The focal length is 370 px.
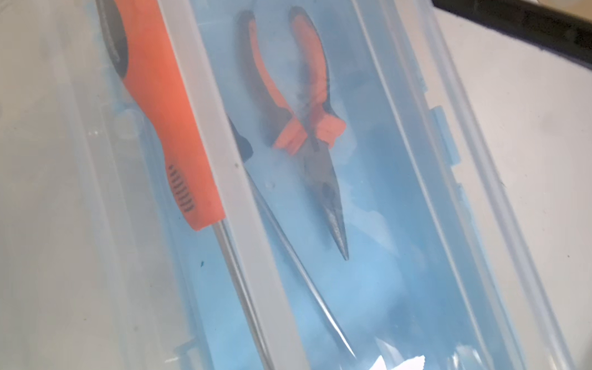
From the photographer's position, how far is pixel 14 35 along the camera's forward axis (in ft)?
0.69

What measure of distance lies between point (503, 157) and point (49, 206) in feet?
1.12

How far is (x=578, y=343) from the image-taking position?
0.32m

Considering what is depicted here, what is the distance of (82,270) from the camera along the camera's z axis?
195mm

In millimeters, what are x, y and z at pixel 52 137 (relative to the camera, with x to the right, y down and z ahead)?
(-144, -26, 204)

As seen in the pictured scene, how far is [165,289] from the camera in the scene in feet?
0.69

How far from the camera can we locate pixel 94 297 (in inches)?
7.66

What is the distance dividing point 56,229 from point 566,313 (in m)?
0.38

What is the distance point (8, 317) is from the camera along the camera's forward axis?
17.6cm

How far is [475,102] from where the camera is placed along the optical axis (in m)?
0.34

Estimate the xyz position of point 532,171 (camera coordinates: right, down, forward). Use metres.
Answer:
(0.197, -0.009, 0.346)

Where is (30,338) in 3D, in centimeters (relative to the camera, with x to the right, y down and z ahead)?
(-14.2, 7.6, 17.8)

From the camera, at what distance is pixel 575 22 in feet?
0.47

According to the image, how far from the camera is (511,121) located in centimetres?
35.1
